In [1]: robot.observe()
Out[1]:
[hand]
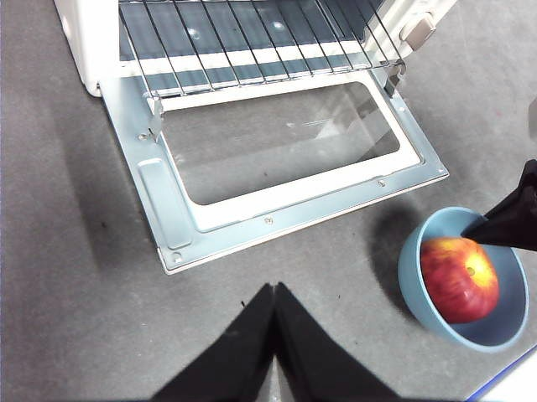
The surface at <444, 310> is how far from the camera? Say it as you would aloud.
thirteen inches
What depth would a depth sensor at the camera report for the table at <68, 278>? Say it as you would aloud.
eleven inches
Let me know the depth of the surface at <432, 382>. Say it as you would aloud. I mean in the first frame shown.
thirteen inches
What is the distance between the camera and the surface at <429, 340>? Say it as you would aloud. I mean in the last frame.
fourteen inches
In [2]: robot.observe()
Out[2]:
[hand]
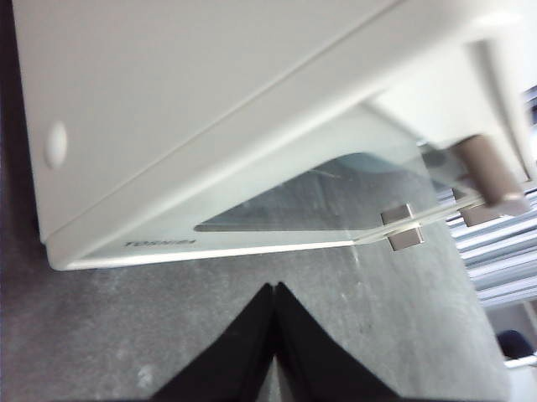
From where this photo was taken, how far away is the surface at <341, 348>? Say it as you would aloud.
three inches
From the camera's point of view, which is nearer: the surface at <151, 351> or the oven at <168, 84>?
the oven at <168, 84>
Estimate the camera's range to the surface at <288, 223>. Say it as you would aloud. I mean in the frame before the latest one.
twelve inches
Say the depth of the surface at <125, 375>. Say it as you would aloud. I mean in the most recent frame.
eight inches
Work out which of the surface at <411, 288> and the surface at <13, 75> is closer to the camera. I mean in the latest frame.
the surface at <13, 75>
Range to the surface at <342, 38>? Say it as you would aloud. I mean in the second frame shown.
three inches
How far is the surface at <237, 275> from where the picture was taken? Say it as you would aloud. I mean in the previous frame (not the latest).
thirteen inches
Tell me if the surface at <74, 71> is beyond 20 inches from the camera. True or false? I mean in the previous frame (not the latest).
false
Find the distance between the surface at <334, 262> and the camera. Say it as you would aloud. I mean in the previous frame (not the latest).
fourteen inches
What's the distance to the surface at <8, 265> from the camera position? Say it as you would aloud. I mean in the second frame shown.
seven inches
